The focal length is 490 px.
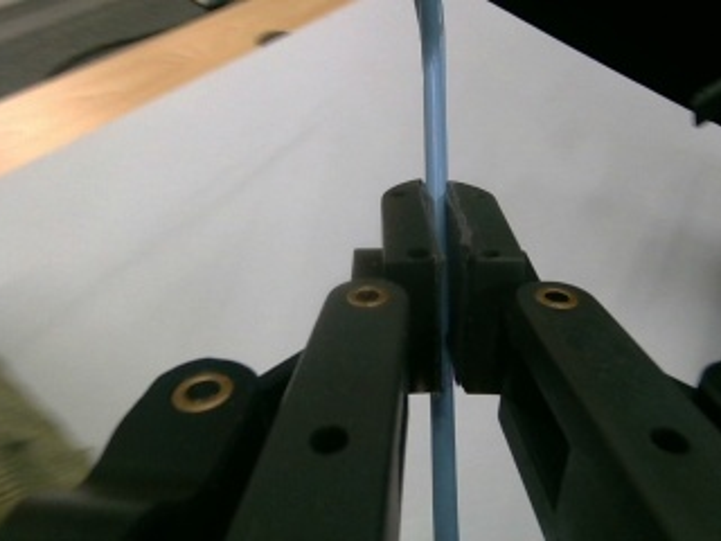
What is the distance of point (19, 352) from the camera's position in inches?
11.81

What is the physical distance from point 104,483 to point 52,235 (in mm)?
347

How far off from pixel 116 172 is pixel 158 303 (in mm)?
121

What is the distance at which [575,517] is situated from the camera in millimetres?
59

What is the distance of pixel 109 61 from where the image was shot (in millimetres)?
465

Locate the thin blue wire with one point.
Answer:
(433, 91)

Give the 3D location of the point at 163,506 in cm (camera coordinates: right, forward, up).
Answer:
(-1.9, 4.8, -2.2)

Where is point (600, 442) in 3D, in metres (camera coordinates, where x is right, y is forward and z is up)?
(0.027, 0.053, -0.019)

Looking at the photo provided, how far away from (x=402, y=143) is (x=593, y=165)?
0.617 ft

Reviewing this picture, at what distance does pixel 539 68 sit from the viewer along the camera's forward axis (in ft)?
1.750

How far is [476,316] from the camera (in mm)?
86

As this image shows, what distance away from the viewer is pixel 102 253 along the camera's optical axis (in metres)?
0.343

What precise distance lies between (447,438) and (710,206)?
484mm

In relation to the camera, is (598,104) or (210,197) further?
(598,104)

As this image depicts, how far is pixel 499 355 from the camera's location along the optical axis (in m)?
0.087

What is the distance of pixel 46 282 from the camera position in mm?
326

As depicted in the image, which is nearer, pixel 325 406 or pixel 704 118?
pixel 325 406

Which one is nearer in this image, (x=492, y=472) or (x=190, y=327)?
(x=492, y=472)
